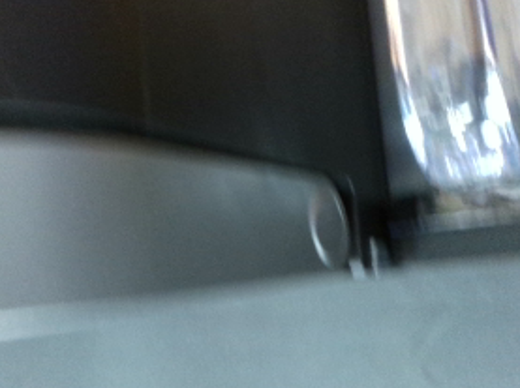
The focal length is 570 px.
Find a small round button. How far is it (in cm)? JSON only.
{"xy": [327, 227], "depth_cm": 17.7}
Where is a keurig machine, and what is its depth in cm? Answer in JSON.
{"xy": [143, 216], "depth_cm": 11.0}
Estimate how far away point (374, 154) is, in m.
0.211
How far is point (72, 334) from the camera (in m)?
0.599
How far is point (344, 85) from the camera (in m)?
0.200
